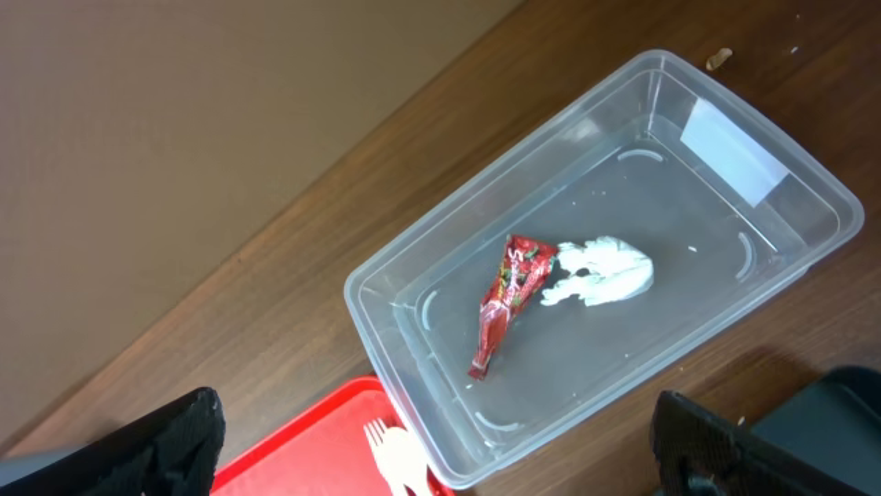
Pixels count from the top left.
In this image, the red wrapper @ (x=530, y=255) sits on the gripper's right.
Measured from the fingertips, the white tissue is 0.309m away.
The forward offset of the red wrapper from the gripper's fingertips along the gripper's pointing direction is 0.293m.
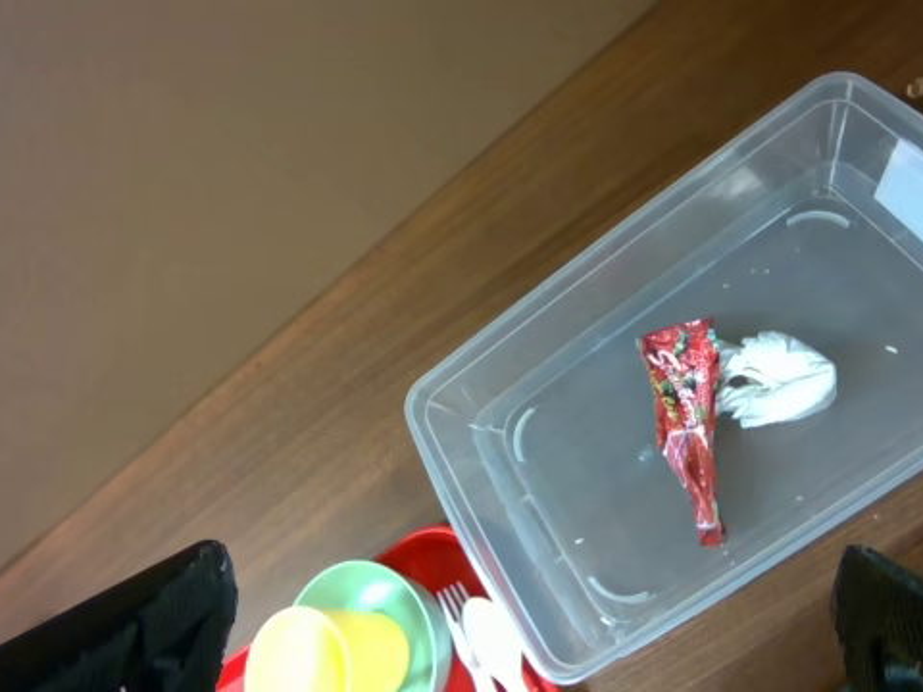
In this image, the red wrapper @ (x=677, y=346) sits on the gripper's right.
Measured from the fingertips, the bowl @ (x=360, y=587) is 0.362m away.
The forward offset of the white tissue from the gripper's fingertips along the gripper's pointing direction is 0.248m.
